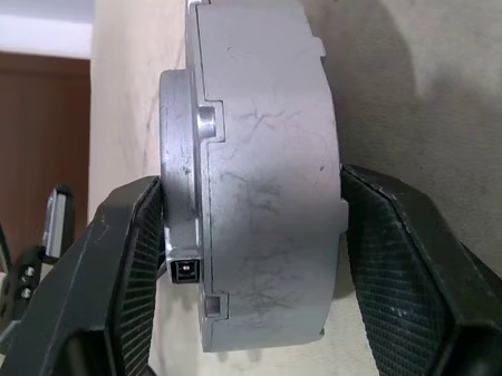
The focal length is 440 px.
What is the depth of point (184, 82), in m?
0.103
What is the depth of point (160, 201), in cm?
9.5
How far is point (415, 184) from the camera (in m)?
0.095
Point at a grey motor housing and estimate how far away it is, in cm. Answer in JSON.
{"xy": [257, 210], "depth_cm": 8.1}
